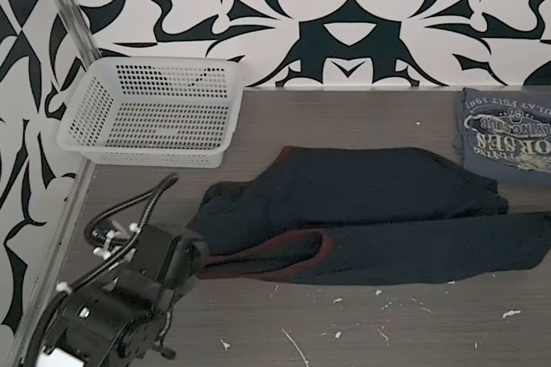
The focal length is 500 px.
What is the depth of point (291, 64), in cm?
123.0
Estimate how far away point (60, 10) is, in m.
1.072
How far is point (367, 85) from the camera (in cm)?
127.8
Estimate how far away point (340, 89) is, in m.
1.259
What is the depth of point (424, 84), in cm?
127.5
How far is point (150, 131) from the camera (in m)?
1.145
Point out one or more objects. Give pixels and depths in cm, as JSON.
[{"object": "white plastic laundry basket", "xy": [138, 110], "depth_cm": 118.8}]
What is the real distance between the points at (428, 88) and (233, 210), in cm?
59.9
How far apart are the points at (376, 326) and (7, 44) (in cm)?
82.5
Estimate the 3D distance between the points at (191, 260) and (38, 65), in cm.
67.1
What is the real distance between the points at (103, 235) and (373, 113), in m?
0.828
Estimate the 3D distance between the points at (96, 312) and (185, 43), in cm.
79.8
